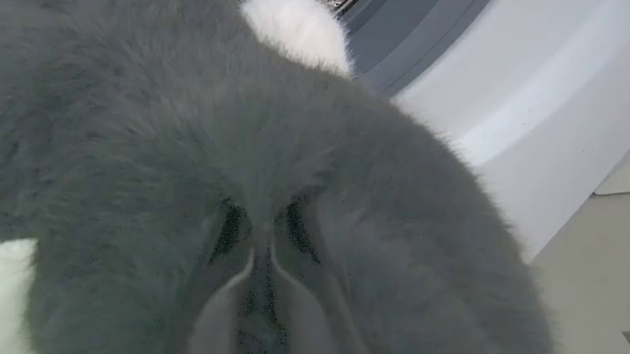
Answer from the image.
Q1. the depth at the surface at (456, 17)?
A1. Roughly 0.24 m from the viewpoint.

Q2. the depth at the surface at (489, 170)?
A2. Roughly 0.32 m from the viewpoint.

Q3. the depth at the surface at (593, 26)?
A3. Roughly 0.26 m from the viewpoint.

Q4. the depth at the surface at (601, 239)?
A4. Roughly 0.71 m from the viewpoint.

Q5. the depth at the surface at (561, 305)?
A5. Roughly 0.62 m from the viewpoint.

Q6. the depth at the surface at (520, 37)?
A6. Roughly 0.26 m from the viewpoint.

